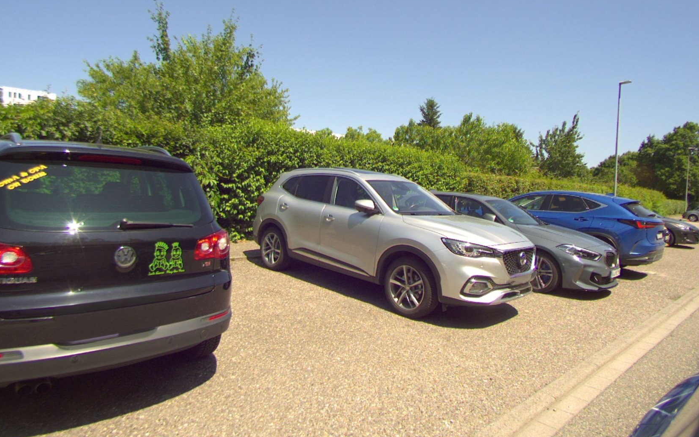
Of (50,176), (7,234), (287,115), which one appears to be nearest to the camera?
(7,234)

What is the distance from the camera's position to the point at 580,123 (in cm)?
2836

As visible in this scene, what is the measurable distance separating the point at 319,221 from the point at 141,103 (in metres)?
6.18

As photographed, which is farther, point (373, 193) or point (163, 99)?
point (163, 99)

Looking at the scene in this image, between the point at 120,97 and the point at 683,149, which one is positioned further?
the point at 683,149

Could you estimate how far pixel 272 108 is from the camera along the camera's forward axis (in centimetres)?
1384

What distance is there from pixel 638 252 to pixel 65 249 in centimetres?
952

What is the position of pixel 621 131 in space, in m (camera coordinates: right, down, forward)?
(16.52, -5.10, 26.40)

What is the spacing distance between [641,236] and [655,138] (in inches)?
3262

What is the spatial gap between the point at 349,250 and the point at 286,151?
440 cm

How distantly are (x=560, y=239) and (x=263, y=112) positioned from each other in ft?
30.2

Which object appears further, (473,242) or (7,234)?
(473,242)

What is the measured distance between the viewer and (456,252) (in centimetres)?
461

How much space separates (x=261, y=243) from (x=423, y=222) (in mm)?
3218

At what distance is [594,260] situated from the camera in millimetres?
6492

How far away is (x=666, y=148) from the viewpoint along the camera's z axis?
71756 mm

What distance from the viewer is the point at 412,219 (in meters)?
5.05

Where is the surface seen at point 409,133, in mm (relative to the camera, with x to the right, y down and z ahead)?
(2914, -3957, 20466)

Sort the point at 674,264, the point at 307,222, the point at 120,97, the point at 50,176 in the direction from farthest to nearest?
1. the point at 674,264
2. the point at 120,97
3. the point at 307,222
4. the point at 50,176

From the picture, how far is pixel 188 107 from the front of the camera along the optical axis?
30.3 ft

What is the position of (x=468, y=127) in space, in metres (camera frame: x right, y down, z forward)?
(5.00, -3.68, 17.94)

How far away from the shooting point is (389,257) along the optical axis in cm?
522

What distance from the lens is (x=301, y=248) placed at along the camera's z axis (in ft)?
20.7
